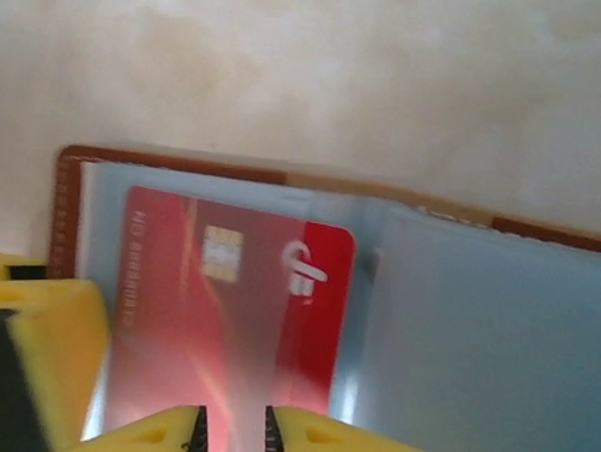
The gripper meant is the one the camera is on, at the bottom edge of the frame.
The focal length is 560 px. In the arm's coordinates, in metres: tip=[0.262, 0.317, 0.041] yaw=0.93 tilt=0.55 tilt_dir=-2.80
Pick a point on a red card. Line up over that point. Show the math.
Red card: at (232, 295)
Going straight down, the gripper lands at: (289, 379)
Error right in the image ≈ -0.013 m
Error up in the image ≈ 0.016 m
Image right, in the arm's axes = (cos(yaw), sin(yaw)) = (cos(0.93), sin(0.93)) = (0.598, 0.802)
Image up, in the arm's axes = (-sin(yaw), cos(yaw)) = (-0.802, 0.598)
Move = error right × image right + error up × image up = -0.013 × (0.598, 0.802) + 0.016 × (-0.802, 0.598) = (-0.021, -0.001) m
New position = tip + move = (0.262, 0.317) + (-0.021, -0.001) = (0.241, 0.316) m
Length of the move = √((-0.021)² + (-0.001)²) = 0.021 m
Lined up already (within 0.02 m)? 0.021 ≥ 0.02, so no
